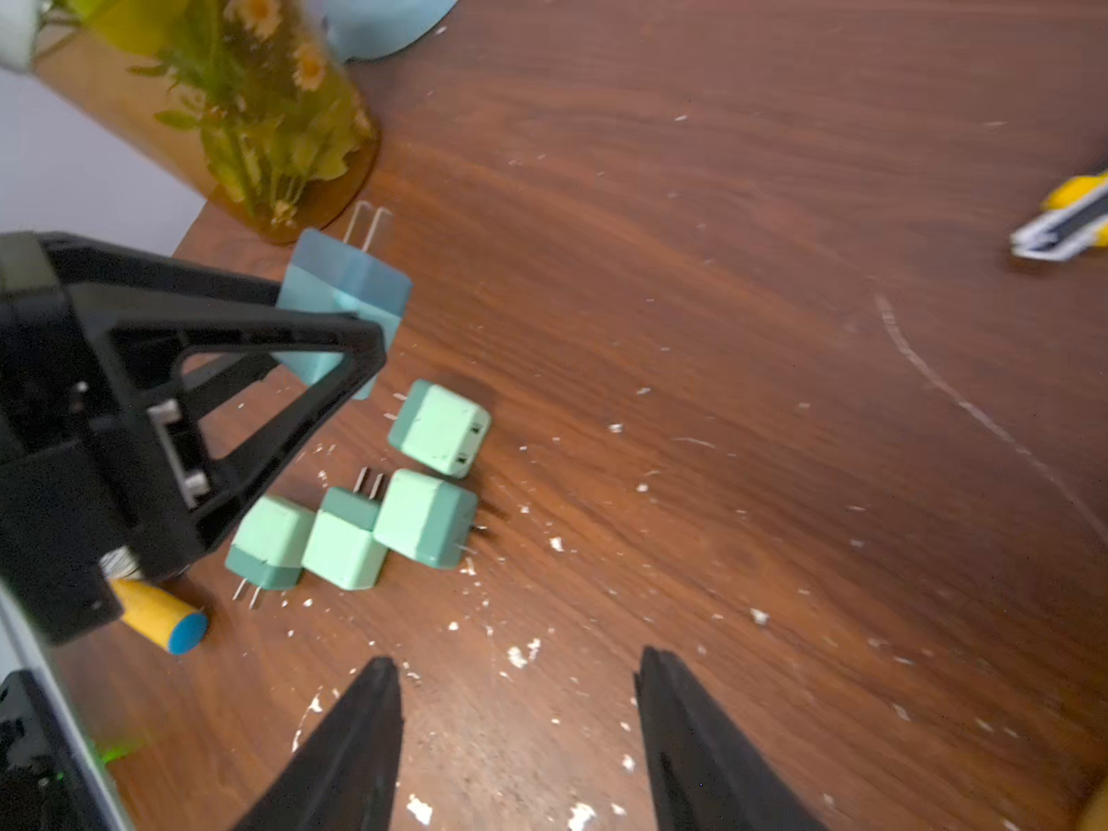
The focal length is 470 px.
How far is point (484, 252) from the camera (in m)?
0.340
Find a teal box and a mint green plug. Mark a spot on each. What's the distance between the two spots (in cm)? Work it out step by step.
Teal box: pixel (338, 278), depth ≈ 16.1 cm
Mint green plug: pixel (439, 428), depth ≈ 27.4 cm
Difference across the image ≈ 5.4 cm
Depth difference = 27.4 − 16.1 = 11.3 cm
Straight-line distance = √(difference across the image² + depth difference²) = √(5.4² + 11.3²) = 12.5 cm
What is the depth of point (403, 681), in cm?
26.2
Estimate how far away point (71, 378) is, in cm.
10.4
